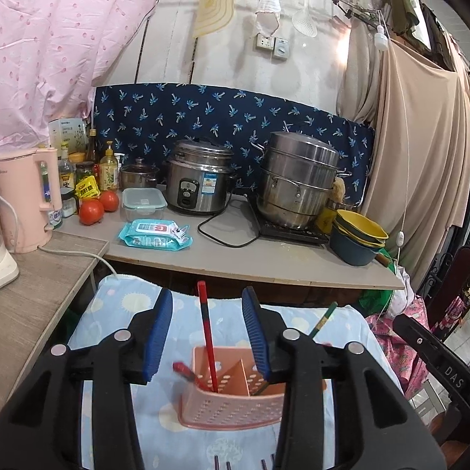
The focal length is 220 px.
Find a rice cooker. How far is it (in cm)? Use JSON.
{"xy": [200, 178], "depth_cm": 75.0}
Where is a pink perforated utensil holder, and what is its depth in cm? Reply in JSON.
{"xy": [231, 405], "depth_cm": 18.2}
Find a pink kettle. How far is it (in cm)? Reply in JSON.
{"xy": [26, 203], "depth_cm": 38.9}
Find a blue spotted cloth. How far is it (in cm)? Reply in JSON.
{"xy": [119, 315], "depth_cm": 39.2}
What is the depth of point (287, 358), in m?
0.068
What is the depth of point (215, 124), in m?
0.920
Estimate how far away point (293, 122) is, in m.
0.892
